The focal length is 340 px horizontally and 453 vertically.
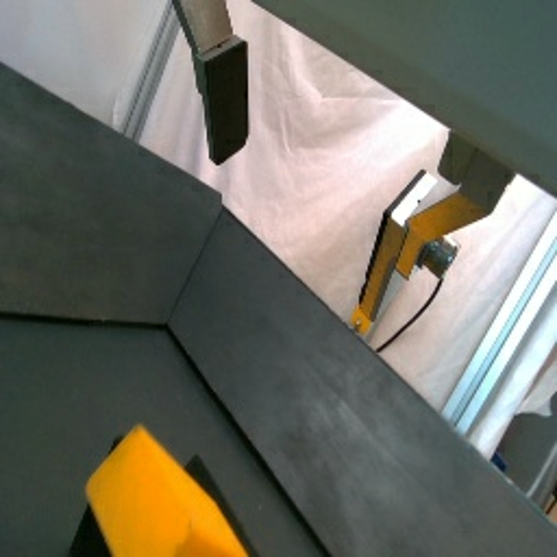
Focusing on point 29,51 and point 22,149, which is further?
point 29,51

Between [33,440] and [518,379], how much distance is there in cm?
56.4

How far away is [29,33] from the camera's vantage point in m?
0.787

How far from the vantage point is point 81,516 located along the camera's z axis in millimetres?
253

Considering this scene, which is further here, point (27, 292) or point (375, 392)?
point (375, 392)

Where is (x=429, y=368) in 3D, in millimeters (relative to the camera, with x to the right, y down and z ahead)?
(254, 106, 545)

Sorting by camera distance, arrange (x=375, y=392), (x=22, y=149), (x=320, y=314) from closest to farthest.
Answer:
(x=22, y=149) → (x=375, y=392) → (x=320, y=314)

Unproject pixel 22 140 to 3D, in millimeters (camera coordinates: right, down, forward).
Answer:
(-276, -117, 374)

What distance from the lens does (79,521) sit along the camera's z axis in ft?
0.819

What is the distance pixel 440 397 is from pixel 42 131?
611mm

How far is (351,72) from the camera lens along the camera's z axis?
704 millimetres

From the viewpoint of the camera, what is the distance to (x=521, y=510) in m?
0.388

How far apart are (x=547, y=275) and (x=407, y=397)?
8.89 inches

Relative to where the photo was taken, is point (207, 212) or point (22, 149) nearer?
point (22, 149)

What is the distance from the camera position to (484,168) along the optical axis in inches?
3.34

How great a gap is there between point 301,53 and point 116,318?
0.584m

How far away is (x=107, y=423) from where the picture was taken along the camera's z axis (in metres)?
0.330

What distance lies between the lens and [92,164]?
442mm

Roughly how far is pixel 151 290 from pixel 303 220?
1.055 ft

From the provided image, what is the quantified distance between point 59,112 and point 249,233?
31.4 centimetres

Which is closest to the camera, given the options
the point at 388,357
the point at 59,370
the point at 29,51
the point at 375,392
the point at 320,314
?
the point at 59,370

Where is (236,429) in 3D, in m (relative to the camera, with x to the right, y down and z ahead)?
(-0.047, 0.147, 0.447)

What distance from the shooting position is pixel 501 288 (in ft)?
1.658
